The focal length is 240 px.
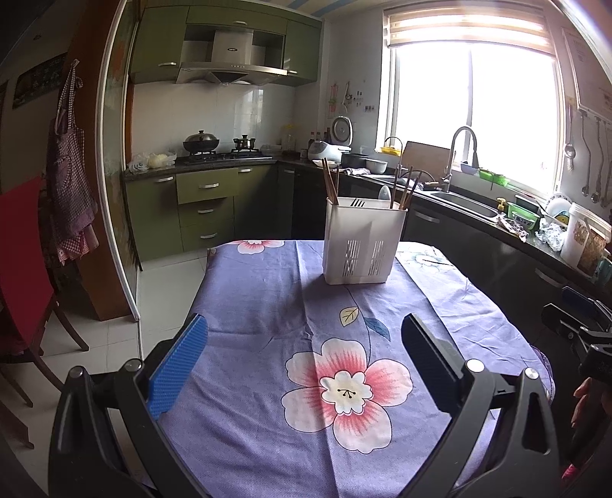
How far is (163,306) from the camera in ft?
4.364

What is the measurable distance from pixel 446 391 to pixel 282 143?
2.670m

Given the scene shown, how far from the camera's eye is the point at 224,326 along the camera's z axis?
13.13 inches

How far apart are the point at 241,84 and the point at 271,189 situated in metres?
1.200

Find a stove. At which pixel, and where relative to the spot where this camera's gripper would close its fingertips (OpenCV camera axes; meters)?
(214,153), offset (-0.761, -0.864, 1.664)

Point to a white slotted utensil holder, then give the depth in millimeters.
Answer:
(363, 241), 414 millimeters

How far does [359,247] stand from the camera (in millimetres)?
418

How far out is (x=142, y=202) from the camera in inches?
56.03

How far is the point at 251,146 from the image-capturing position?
1985 mm

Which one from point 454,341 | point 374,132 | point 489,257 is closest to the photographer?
point 454,341

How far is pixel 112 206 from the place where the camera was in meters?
1.026

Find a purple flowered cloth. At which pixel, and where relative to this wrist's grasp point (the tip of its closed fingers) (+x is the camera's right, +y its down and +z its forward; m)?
(268, 307), offset (-0.059, 0.059, 0.254)

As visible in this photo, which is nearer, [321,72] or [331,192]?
[331,192]

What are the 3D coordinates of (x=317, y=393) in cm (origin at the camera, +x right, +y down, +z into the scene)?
(1.6, 17.0, 24.4)

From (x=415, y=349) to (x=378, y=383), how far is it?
214mm

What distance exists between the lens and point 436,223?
2.960 feet

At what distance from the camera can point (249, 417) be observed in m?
0.208

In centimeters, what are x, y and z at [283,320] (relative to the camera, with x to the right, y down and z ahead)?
(-3.2, 10.8, 35.8)

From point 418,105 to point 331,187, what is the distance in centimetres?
168.0

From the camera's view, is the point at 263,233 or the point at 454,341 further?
the point at 263,233

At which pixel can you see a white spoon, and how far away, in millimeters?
(384, 192), 439 millimeters

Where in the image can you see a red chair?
(19, 268)
